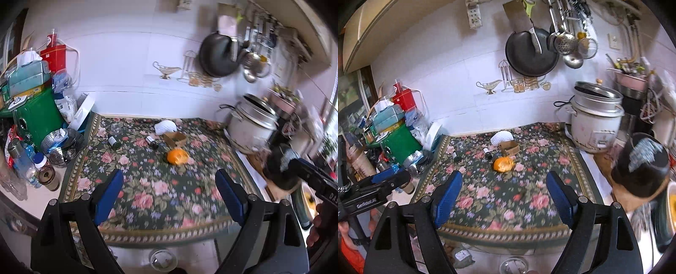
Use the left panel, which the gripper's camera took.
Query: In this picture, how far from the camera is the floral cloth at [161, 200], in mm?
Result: I'd estimate 365mm.
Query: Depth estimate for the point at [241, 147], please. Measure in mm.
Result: Roughly 599mm from the viewpoint.
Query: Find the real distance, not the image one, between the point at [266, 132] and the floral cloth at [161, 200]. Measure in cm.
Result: Roughly 56.7cm.
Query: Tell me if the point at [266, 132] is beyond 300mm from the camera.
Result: yep
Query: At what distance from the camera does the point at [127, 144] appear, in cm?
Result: About 53.6cm from the camera.
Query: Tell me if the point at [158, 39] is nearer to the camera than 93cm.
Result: yep
